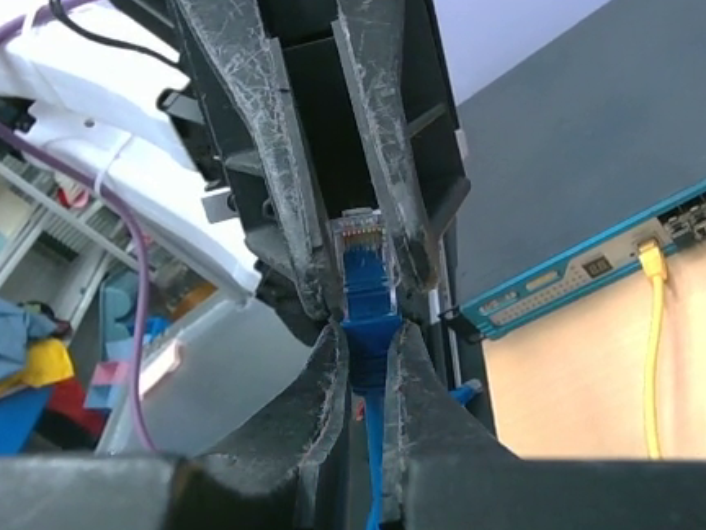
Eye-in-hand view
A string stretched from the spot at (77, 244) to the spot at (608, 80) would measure 110.2 inches.
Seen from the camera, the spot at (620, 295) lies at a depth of 16.4 inches.
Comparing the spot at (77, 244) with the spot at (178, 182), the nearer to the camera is the spot at (178, 182).
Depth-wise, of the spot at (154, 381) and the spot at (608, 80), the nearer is the spot at (608, 80).
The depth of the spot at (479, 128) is 23.7 inches.
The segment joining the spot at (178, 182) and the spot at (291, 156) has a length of 13.7 inches.
